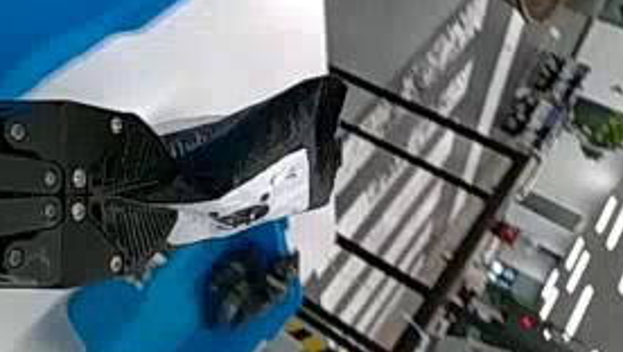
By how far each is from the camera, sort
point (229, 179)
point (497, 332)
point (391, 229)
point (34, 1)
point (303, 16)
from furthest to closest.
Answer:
point (391, 229) → point (497, 332) → point (303, 16) → point (34, 1) → point (229, 179)

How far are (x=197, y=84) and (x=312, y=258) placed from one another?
511mm

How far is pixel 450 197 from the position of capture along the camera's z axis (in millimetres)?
6048

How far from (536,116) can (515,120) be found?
0.329 meters

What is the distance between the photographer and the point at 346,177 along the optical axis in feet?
9.777

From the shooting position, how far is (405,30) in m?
2.730

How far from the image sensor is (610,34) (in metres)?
8.167

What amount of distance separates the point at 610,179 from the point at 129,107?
9311 mm

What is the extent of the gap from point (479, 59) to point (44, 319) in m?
4.507

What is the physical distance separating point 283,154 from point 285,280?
1.418 feet

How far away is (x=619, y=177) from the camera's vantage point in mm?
8029

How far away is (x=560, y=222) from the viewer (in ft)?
27.277

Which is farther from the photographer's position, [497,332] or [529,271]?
[529,271]

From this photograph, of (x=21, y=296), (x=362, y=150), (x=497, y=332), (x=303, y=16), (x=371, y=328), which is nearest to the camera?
(x=21, y=296)

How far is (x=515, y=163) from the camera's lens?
1746 mm

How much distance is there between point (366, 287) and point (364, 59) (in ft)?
9.243

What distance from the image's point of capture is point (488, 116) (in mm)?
6017

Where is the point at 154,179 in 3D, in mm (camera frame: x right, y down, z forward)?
(-55, 1, 175)

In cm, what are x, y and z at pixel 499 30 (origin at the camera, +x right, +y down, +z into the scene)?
(175.8, -135.9, 453.1)

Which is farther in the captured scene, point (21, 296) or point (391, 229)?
point (391, 229)

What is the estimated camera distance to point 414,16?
2.741 metres

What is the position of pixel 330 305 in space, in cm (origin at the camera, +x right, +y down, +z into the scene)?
(16.0, 107.8, 400.9)

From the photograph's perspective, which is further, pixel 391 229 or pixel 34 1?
pixel 391 229
